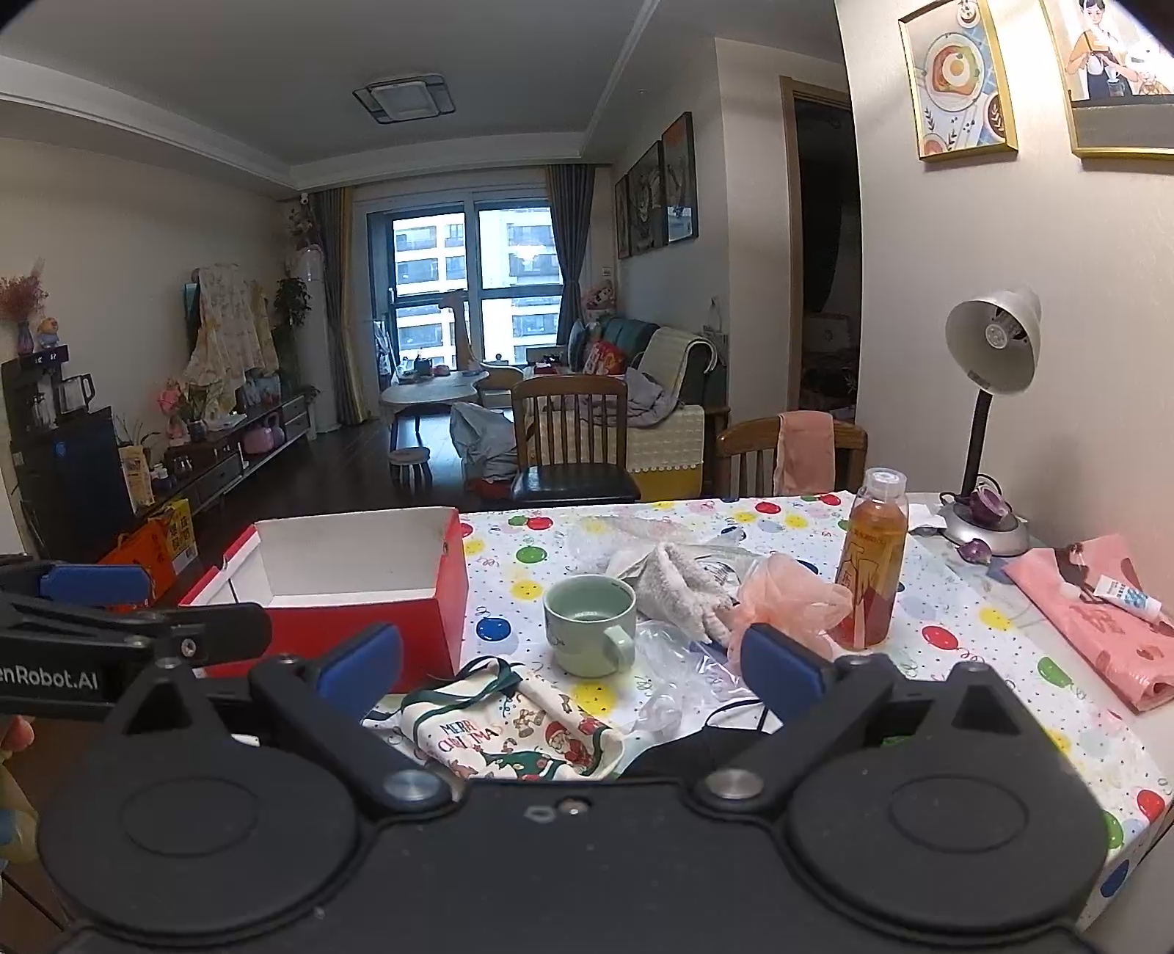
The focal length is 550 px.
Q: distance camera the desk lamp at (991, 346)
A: 53.7 cm.
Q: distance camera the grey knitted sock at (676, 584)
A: 52.2 cm.
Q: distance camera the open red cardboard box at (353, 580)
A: 64.5 cm.
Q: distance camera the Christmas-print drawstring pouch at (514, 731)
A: 41.6 cm.
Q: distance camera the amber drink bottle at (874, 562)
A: 46.4 cm.
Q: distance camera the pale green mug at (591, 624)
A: 46.0 cm.
